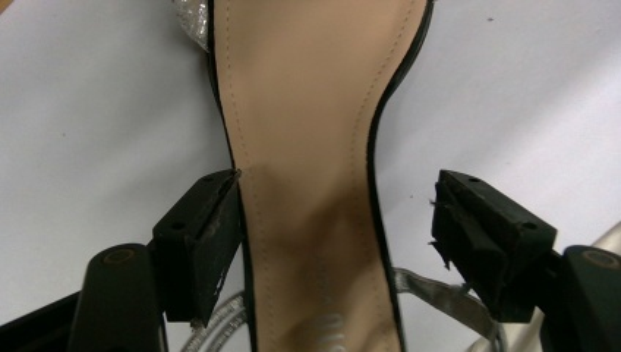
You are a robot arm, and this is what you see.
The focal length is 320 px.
- pixel of the tan insole: 308,147
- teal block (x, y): Not in view
